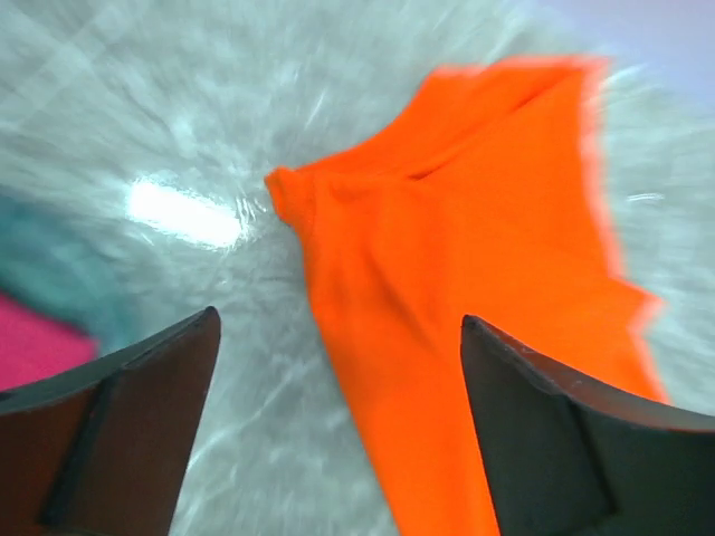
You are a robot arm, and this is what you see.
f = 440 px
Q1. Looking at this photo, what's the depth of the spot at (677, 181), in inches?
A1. It's about 14.4 inches away.

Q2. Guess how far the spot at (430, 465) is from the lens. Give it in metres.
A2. Depth: 0.314 metres.

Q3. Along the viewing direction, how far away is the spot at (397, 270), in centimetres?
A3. 29.7 centimetres, roughly.

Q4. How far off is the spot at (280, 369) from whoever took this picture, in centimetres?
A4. Maybe 29.4 centimetres.

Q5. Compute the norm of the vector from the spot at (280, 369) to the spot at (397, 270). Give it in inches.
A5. The distance is about 4.0 inches.

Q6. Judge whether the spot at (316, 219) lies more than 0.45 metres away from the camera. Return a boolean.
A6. False

